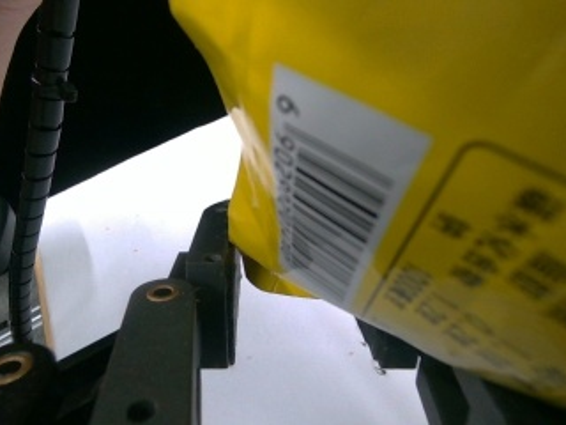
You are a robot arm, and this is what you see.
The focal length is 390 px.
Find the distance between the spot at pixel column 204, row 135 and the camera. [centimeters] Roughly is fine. Approx. 39 cm.
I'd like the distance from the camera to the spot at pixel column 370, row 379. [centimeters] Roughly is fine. Approx. 19 cm.
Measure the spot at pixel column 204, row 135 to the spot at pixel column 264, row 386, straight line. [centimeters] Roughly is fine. Approx. 26 cm.
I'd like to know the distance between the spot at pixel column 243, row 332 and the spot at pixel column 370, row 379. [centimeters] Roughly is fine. Approx. 8 cm.
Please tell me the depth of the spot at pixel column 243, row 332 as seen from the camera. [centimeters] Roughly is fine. Approx. 23 cm.
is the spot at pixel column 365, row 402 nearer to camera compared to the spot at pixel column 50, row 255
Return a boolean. True
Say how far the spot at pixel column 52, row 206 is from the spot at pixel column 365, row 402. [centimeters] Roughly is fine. Approx. 32 cm.
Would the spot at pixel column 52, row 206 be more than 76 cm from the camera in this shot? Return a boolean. False
